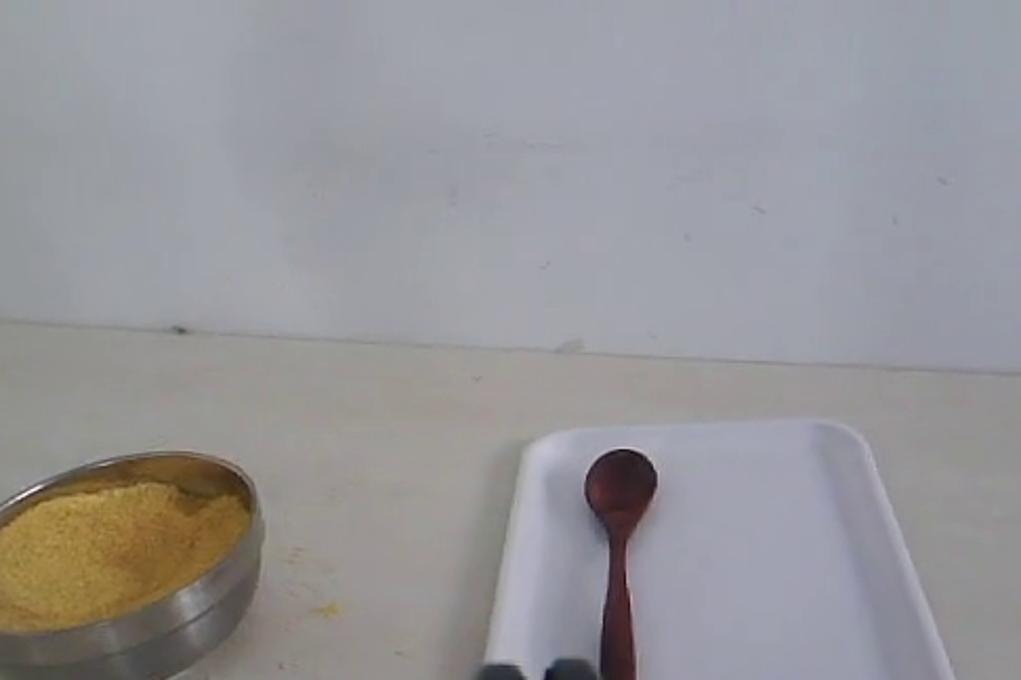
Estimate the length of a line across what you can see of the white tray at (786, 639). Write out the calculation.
Physical span ≈ 19.5 cm
Edges: (498, 596), (923, 596)
Span in the image = 923 - 498 = 425 px
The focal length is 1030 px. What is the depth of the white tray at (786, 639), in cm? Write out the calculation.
Depth = focal length · physical span / span in the image = 1030 · 19.5 / 425 = 47.3 cm
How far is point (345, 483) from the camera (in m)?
0.62
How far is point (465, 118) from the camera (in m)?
0.66
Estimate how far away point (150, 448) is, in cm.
67.3
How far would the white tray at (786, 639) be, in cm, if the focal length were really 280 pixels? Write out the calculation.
Depth = focal length · physical span / span in the image = 280 · 19.5 / 425 = 12.8 cm
